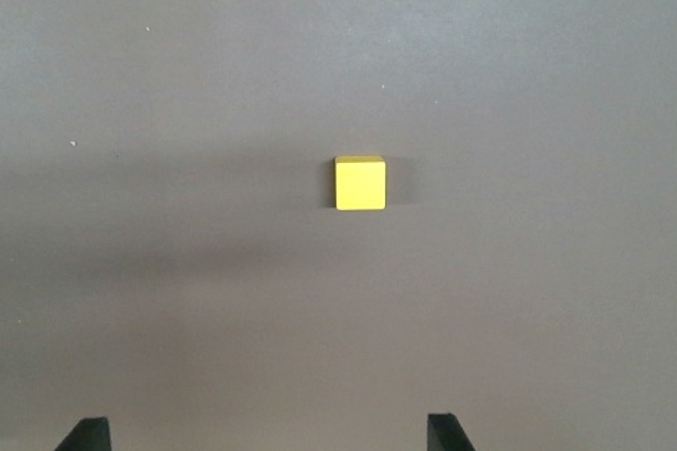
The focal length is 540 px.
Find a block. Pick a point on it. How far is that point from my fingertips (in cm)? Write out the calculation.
Where the fingertips would meet: pixel (269, 423), depth ≈ 16.4 cm
Block: pixel (360, 181), depth ≈ 55.4 cm
Forward = object depth - fingertip depth = 55.4 - 16.4 = 39.0 cm
Right of the fingertips ≈ 6.8 cm
Down from the fingertips ≈ -10.7 cm
Total distance = √(forward² + right² + down²) = √(39.0² + 6.8² + (-10.7)²) = 41.0 cm
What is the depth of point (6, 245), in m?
0.640
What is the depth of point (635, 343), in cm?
63.5
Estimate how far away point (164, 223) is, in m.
0.623
